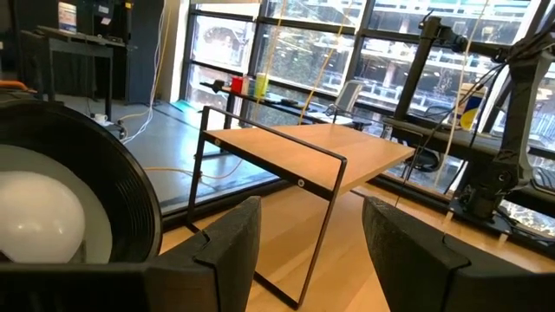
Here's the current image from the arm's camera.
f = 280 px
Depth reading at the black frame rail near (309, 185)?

roughly 10.7 in

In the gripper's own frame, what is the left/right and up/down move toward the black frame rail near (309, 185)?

0.7 in right, 2.5 in down

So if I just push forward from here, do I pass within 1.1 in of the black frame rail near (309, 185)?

no

